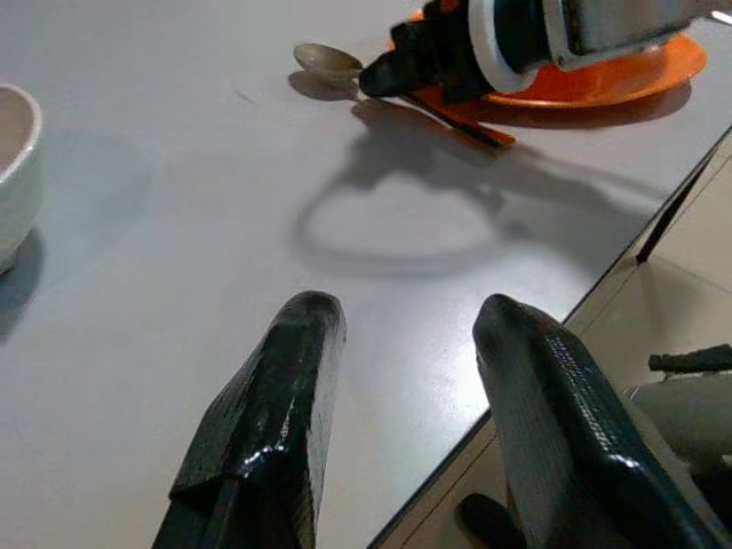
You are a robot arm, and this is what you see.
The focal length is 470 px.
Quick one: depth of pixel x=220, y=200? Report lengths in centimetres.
around 26.7 cm
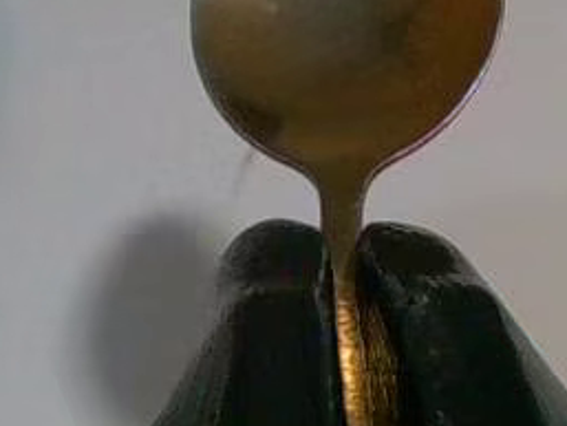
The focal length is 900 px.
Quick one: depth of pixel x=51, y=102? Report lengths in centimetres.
around 25.6 cm
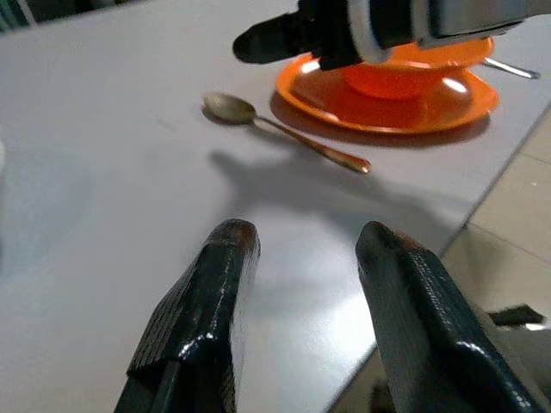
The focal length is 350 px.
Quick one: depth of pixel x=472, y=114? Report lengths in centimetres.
around 33.5 cm
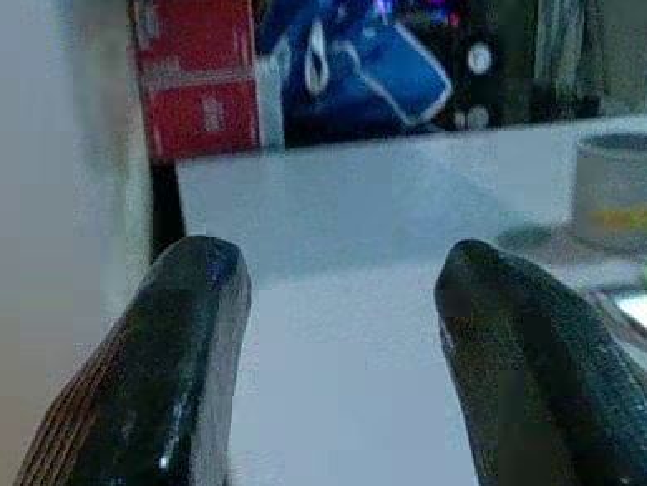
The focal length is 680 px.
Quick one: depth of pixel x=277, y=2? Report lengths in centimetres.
around 98.7 cm
